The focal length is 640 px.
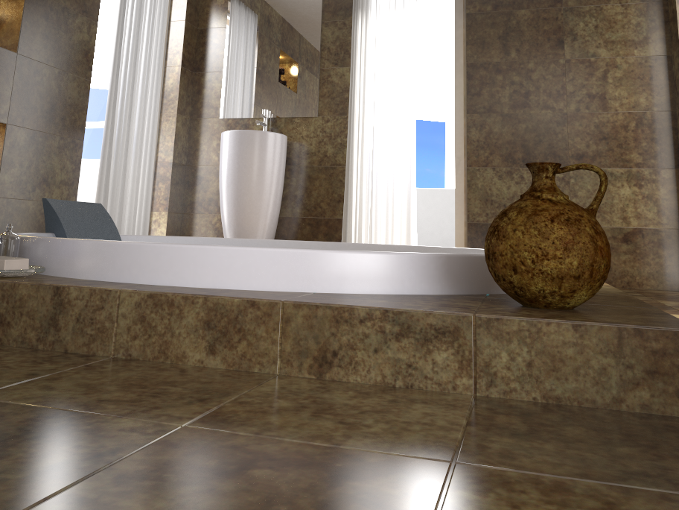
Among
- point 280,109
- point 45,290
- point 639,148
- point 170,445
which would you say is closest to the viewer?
point 170,445

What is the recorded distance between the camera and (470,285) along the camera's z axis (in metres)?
1.49

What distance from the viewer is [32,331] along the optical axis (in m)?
1.34

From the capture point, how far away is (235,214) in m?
4.25

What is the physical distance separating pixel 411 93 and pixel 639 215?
5.24 ft

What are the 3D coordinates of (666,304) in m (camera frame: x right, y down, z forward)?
(1.43, 0.20, 2.98)

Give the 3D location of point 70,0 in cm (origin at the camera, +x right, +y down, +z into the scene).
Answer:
(-151, -139, 337)

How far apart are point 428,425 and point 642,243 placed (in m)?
3.51

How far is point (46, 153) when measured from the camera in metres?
3.37

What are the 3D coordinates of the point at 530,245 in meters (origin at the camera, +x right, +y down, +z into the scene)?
(0.34, -0.02, 1.18)

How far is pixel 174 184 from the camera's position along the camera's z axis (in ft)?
15.3

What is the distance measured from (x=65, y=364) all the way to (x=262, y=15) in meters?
3.94

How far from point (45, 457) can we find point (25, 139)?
114 inches

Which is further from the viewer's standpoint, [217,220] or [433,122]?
[433,122]

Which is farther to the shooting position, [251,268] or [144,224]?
[144,224]

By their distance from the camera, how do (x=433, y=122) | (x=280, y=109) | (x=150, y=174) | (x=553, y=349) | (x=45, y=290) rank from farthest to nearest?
(x=433, y=122) → (x=280, y=109) → (x=150, y=174) → (x=45, y=290) → (x=553, y=349)

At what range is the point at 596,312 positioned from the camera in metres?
1.22

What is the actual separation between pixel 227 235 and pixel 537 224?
3.33 m

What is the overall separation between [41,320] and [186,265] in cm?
29

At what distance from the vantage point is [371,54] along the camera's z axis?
4.35 meters

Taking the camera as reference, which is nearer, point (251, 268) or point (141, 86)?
point (251, 268)

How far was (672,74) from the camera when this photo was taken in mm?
3891

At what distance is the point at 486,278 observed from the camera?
152 cm
